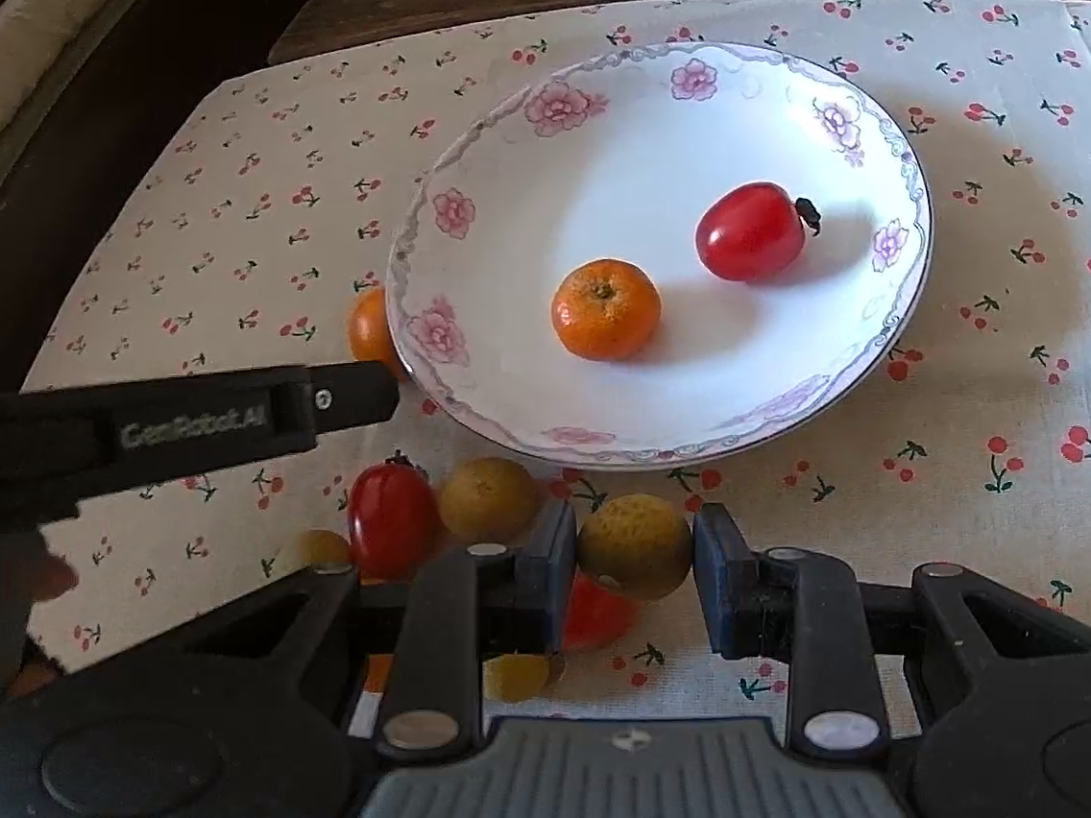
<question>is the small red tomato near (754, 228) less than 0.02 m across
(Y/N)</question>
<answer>N</answer>
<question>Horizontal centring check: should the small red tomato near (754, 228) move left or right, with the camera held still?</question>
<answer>left</answer>
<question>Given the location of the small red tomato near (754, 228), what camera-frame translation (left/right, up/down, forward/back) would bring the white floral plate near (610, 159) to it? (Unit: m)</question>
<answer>right by 0.048 m; down by 0.039 m; back by 0.062 m</answer>
